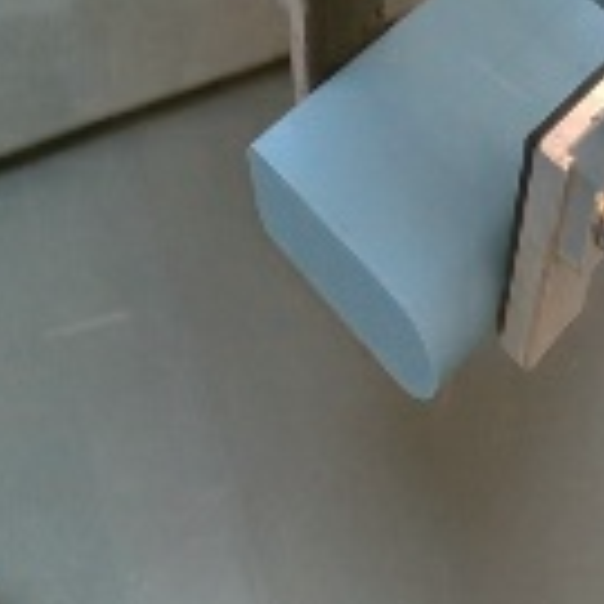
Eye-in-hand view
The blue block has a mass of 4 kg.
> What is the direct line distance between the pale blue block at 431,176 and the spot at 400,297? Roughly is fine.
It comes to 2 cm.
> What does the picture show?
A smooth blue block is held between gripper jaws above a dull grey surface.
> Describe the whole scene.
A light blue block extends in from the upper right, between two gripper jaws. Below it is a plain grey surface with a faint pale streak on the left. A pale grey-beige panel or ledge with a dark lower edge crosses the upper left corner.
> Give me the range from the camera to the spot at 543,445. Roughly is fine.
It's roughly 22 cm from the lens.
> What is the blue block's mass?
The blue block's mass is 4 kg.
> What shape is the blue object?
It is a long block with a flat, elongated end face that is rounded at one end.
